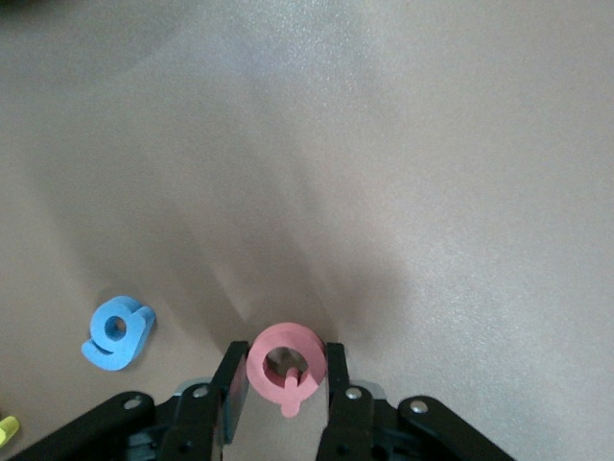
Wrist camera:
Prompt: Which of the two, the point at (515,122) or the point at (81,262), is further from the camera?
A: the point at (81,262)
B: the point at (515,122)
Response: A

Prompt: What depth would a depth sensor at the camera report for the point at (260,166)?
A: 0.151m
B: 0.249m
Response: A

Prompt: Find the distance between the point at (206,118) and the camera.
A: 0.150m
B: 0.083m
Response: A

